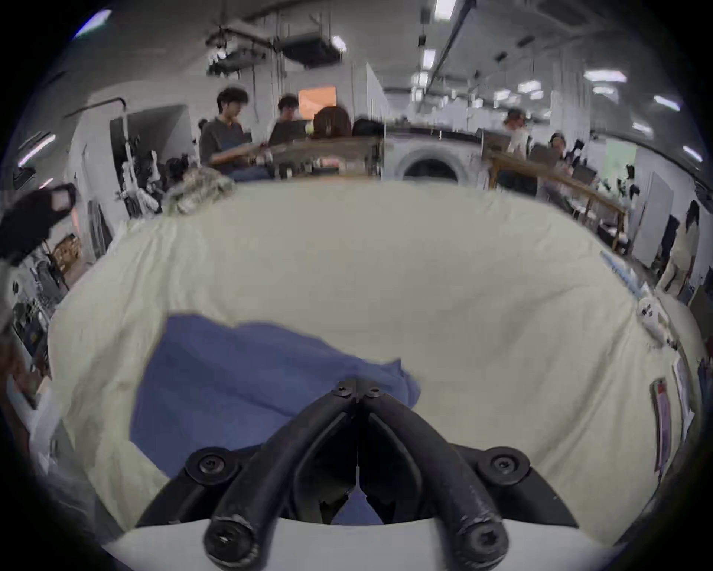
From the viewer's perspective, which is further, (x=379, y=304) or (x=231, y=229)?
(x=231, y=229)

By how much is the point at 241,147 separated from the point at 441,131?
1.322 meters

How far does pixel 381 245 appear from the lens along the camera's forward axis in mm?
320

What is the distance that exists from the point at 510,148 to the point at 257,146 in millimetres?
1933

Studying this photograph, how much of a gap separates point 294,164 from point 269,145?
0.587 meters

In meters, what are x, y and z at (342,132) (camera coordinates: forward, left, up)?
(1.063, 0.086, 0.930)

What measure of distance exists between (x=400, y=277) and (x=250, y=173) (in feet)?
4.814

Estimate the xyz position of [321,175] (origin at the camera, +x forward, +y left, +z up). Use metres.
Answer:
(1.620, 0.293, 0.930)

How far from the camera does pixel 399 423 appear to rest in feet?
0.211

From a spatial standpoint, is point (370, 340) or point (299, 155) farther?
point (299, 155)

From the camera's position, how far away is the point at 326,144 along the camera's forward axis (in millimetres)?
1085

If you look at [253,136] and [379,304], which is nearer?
[379,304]

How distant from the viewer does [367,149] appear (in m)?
1.180

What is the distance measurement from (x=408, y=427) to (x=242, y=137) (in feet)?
6.737

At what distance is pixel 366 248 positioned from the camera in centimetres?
31.5

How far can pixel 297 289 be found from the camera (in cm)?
24.6

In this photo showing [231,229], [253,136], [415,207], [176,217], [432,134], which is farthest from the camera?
[253,136]

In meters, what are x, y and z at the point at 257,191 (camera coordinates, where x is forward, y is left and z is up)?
(0.715, 0.384, 0.366)

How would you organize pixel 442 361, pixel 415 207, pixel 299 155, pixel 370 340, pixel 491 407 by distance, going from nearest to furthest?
1. pixel 491 407
2. pixel 442 361
3. pixel 370 340
4. pixel 415 207
5. pixel 299 155

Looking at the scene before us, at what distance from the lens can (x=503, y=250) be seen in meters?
0.308

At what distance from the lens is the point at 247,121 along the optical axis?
3.997 m

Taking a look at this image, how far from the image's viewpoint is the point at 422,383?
15.3 cm

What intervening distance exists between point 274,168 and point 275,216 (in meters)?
1.377
